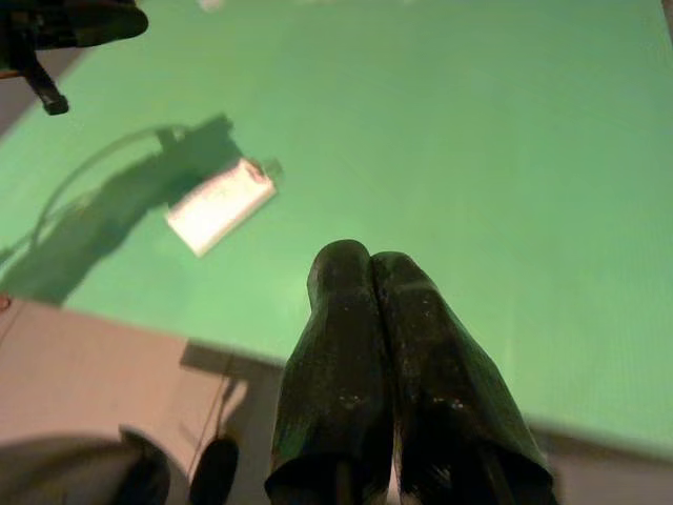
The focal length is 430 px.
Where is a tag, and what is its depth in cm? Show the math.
Pixel: (221, 205)
Endpoints: (180, 237), (274, 160)
Size in pixels = √((274 - 180)² + (237 - 160)²) = 122 px
True size ≈ 9.6 cm
Depth = focal length · true size / size in pixels = 430 · 9.6 / 122 = 33.8 cm
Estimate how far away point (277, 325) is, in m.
0.270
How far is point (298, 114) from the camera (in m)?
0.374
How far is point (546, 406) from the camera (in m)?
0.216
